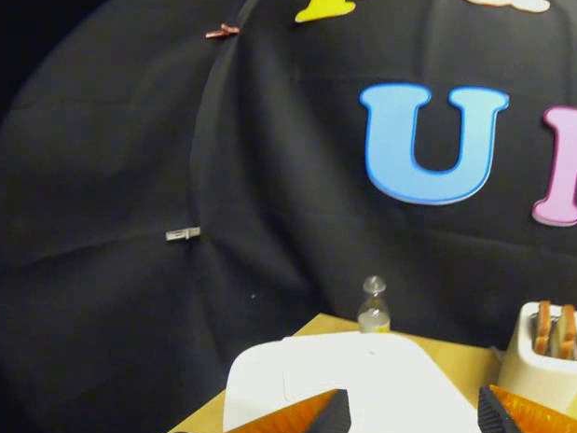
Q: If I'm looking through this camera, how far away is pixel (337, 76)? No need to be exact.
A: Approximately 26 inches
Q: What depth would a depth sensor at the camera report for pixel (561, 277)? No need to be exact.
A: Approximately 17 inches
Q: Compute the depth of pixel (560, 302) in camera coordinates. No need to be exact.
A: Approximately 17 inches
Q: How much distance separates the camera from pixel (435, 211)? No need to be exact.
A: Approximately 22 inches
Q: What's the distance from my viewpoint to pixel (291, 155)? No need to be exact.
A: Approximately 29 inches
Q: How far back from the lens is pixel (499, 79)? No need to be exact.
A: Approximately 18 inches
Q: How far back from the lens is pixel (303, 409)? No need to be exact.
A: Approximately 4 inches
